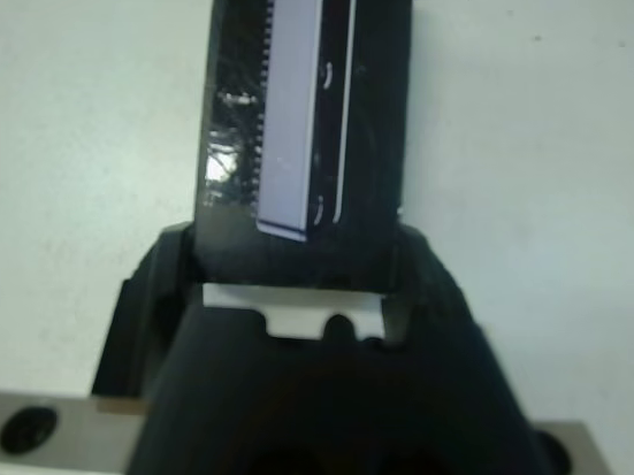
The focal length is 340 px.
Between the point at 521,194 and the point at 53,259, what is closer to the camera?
the point at 53,259

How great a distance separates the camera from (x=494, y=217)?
14.3 cm

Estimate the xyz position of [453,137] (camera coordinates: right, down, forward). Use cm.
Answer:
(5.8, -4.2, 14.5)

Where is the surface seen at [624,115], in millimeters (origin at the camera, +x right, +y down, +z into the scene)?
(141, -56, 155)

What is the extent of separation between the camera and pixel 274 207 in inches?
3.83

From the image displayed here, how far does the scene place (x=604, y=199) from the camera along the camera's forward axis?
0.149 m

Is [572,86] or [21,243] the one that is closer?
[21,243]

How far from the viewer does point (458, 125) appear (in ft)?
0.479

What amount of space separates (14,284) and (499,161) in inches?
7.64

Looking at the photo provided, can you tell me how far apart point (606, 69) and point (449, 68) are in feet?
0.257

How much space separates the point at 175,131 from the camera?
0.132m

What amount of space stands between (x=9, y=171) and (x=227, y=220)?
94mm

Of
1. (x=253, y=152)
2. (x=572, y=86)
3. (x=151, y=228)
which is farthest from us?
(x=572, y=86)

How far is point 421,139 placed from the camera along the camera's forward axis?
14.4cm

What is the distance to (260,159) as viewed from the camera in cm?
10.0

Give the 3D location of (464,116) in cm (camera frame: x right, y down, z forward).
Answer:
(6.3, -5.1, 14.7)

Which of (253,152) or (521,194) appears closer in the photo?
(253,152)

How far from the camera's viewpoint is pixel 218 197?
0.324 ft

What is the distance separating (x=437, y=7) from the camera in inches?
5.95

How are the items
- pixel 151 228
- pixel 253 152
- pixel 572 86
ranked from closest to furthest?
pixel 253 152
pixel 151 228
pixel 572 86

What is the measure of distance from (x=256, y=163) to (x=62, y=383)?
4.06 inches

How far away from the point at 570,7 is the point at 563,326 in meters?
0.147

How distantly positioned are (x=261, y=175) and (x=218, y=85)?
1.25 inches
